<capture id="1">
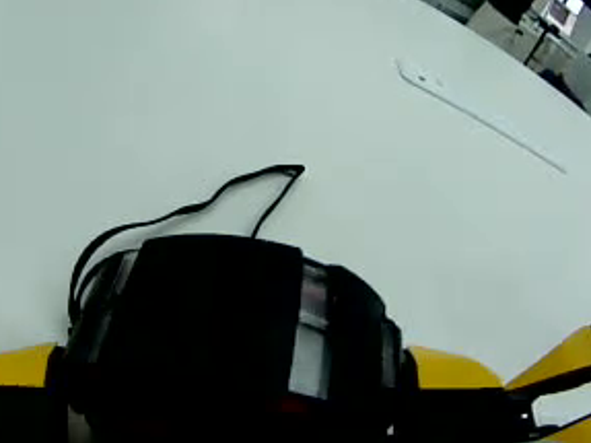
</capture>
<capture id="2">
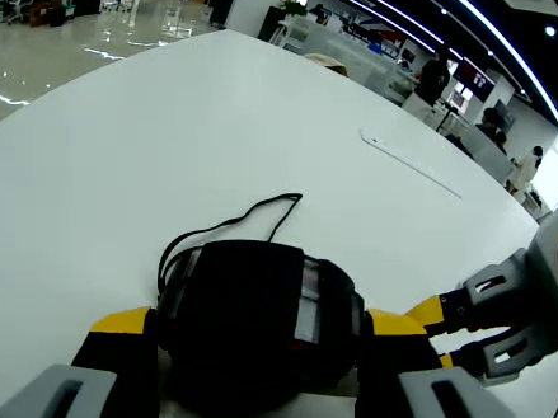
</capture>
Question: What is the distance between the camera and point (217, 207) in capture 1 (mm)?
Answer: 218 millimetres

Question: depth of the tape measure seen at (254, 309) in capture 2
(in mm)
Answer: 83 millimetres

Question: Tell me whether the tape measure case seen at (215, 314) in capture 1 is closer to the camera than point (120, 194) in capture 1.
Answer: yes

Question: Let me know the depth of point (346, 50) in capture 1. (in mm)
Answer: 452 millimetres

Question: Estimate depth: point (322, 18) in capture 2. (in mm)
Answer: 4704 millimetres

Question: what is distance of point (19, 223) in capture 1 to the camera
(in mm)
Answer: 157 millimetres

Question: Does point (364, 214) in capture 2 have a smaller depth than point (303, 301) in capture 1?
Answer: no

